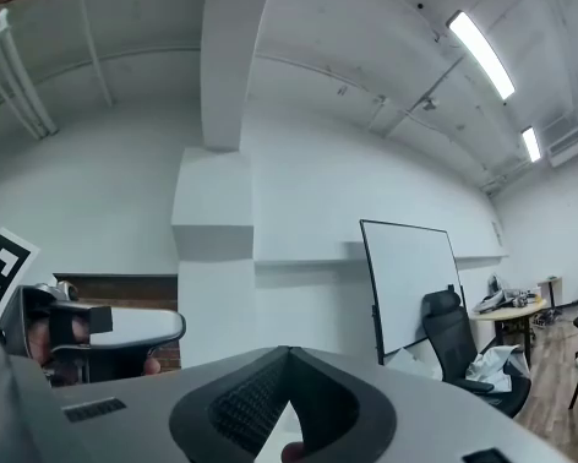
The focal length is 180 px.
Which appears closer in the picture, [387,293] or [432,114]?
[387,293]

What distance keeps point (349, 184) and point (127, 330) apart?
5.438ft

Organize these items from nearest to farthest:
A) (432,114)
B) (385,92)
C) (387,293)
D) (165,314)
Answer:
(165,314), (387,293), (385,92), (432,114)

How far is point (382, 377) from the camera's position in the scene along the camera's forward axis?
6.2 cm

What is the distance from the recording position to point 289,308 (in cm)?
114.1

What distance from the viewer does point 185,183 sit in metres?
0.92

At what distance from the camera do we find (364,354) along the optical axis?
3.744ft

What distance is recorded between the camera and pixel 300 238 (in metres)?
1.19

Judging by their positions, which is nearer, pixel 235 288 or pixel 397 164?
pixel 235 288

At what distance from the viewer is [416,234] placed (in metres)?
1.39

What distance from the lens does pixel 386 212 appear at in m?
1.57

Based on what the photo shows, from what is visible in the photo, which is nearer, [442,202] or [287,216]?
[287,216]

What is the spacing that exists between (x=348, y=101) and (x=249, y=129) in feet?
3.67

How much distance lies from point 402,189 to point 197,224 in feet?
6.44

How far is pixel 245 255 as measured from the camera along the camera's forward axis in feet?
3.28

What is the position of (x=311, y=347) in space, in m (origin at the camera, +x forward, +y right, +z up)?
(1.070, 0.147, -0.757)

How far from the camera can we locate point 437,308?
102.4 cm

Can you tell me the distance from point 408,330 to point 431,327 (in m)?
0.17

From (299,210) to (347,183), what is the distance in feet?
1.88

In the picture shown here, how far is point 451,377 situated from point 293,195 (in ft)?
5.40

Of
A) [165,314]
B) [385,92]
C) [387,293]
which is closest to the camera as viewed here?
[165,314]

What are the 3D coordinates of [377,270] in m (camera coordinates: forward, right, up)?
(1.102, 0.572, -0.240)

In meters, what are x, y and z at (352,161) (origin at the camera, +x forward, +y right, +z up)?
(1.703, 0.599, 0.687)
